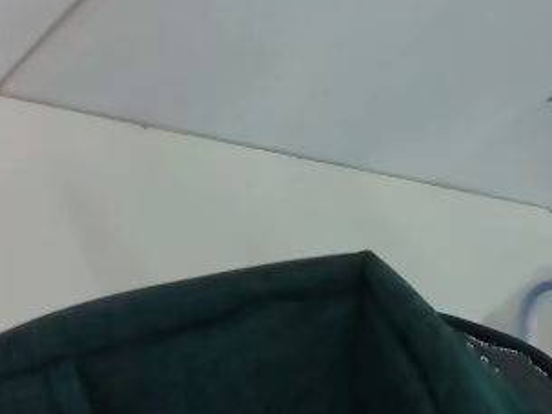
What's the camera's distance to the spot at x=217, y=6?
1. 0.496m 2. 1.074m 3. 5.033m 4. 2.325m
1.
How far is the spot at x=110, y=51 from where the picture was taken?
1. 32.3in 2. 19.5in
2.
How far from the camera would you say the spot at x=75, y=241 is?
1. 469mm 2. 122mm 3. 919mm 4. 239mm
1.
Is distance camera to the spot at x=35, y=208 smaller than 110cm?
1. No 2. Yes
2.
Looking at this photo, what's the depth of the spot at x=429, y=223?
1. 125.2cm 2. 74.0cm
2.
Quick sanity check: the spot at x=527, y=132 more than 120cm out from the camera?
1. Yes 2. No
2.
